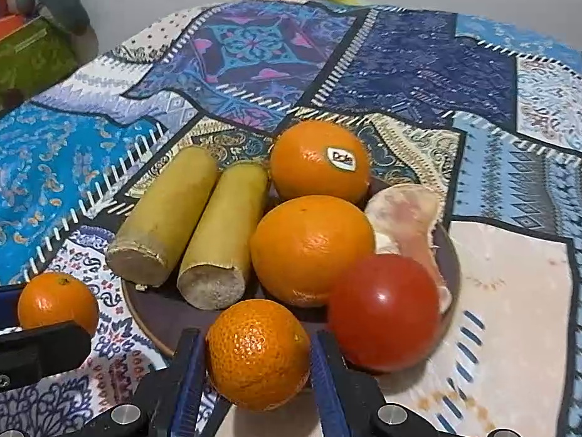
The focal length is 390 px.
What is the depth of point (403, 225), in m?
0.222
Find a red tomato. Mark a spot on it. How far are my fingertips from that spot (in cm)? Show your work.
Where the fingertips would meet: pixel (256, 354), depth ≈ 12.9 cm
Red tomato: pixel (385, 303), depth ≈ 14.3 cm
Forward = object depth - fingertip depth = 14.3 - 12.9 = 1.4 cm
Right of the fingertips ≈ 5.0 cm
Down from the fingertips ≈ -1.5 cm
Distance = √(forward² + right² + down²) = √(1.4² + 5.0² + (-1.5)²) = 5.4 cm
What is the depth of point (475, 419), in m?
0.155
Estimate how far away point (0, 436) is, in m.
0.065
